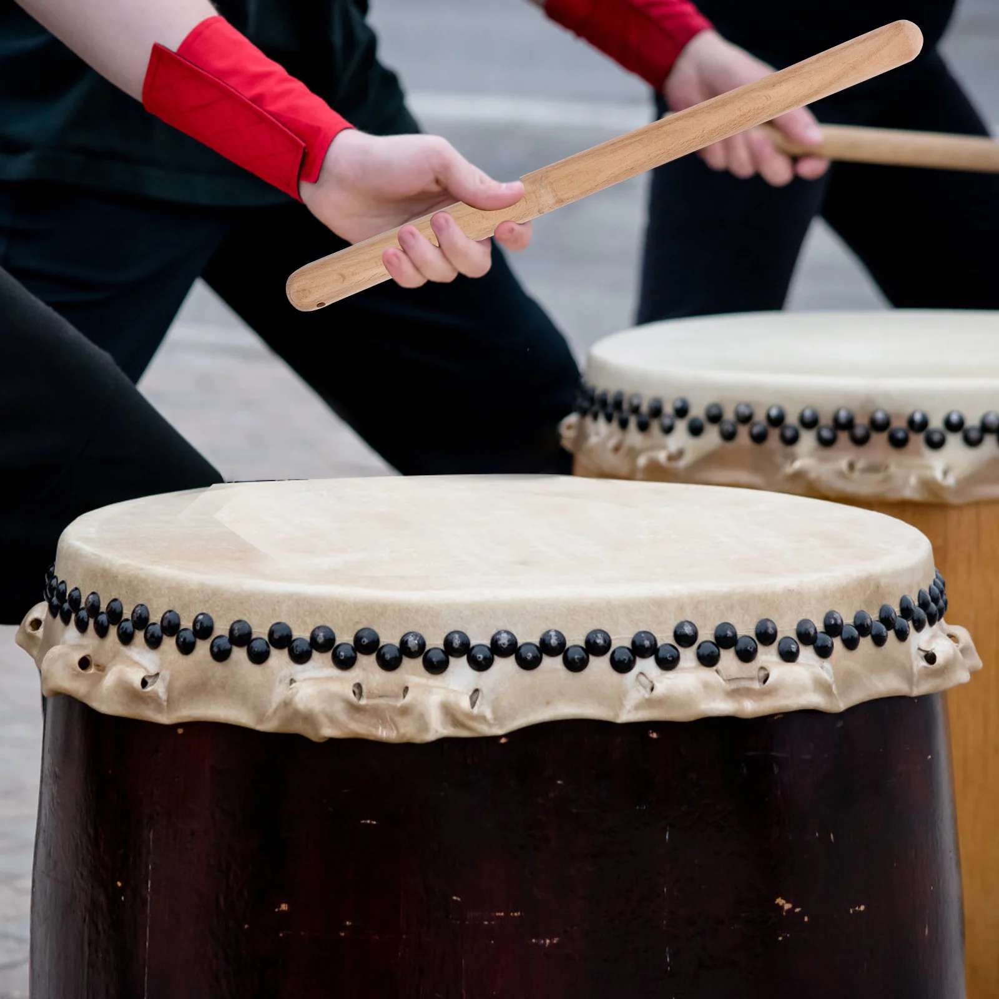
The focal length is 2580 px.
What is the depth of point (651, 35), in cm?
206.9
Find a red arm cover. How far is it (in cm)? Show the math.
Pixel: (242, 105)
Endpoints: (154, 49), (322, 157)
Size in pixels = sqrt((322 - 154)^2 + (157 - 49)^2) = 200 px
Physical size: about 12.0 cm
Distance from the camera = focal length * physical size / size in pixels = 2580 * 12.0 / 200 = 154.8 cm
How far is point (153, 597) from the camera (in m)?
1.31
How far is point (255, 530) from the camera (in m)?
1.41
